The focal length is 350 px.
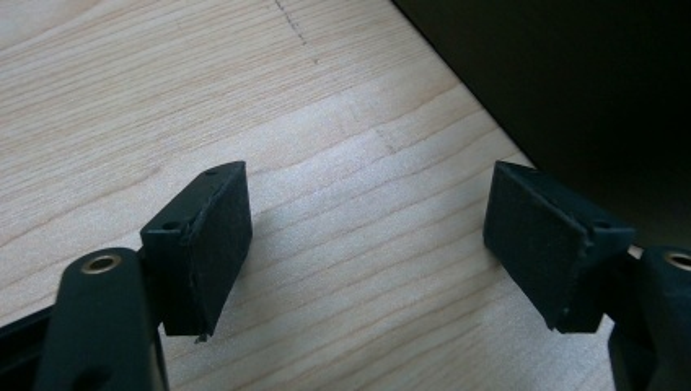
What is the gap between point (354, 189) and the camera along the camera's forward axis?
11.1cm

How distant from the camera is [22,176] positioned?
11.0cm

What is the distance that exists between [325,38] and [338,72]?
0.060 ft

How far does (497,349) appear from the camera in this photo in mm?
93

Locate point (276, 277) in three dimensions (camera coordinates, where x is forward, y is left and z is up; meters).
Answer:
(0.099, 0.019, -0.023)

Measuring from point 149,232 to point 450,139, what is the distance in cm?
9.4

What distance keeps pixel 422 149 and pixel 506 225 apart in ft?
0.134

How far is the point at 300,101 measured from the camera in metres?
0.125

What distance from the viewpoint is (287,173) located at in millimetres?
113

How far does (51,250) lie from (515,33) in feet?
0.477

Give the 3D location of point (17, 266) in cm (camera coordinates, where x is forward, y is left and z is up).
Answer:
(9.9, 9.2, -2.0)

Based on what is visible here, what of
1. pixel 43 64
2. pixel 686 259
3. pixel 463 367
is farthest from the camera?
pixel 43 64

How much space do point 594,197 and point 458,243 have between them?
3.9cm

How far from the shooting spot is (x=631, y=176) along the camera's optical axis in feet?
0.279

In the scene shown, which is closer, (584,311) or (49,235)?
(584,311)

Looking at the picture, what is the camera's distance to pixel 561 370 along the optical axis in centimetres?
9.1

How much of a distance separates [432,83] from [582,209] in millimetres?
75

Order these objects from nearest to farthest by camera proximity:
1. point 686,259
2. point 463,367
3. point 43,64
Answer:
point 686,259
point 463,367
point 43,64

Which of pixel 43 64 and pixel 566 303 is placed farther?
pixel 43 64

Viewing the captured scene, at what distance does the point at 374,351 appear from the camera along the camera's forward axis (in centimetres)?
9.2

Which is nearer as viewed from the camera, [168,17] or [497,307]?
[497,307]

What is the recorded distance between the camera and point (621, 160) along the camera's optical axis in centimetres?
8.5

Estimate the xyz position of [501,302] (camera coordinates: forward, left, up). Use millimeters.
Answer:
(98, -44, -30)
